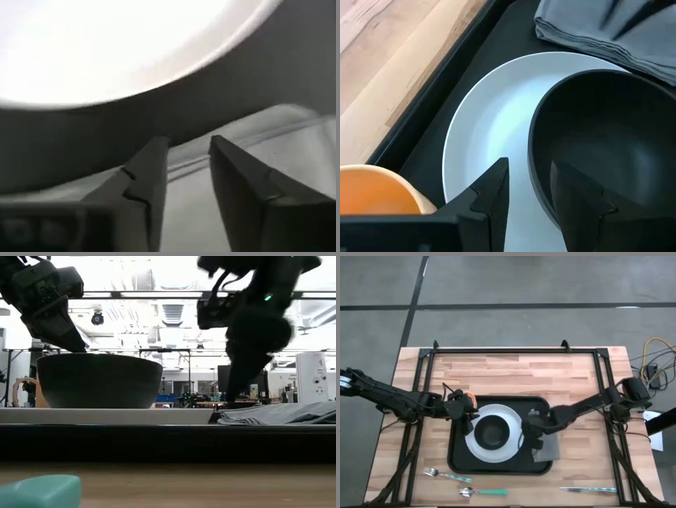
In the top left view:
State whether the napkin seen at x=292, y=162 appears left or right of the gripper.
Hmm, right.
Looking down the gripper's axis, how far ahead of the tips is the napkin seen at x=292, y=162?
The napkin seen at x=292, y=162 is 2.8cm ahead.
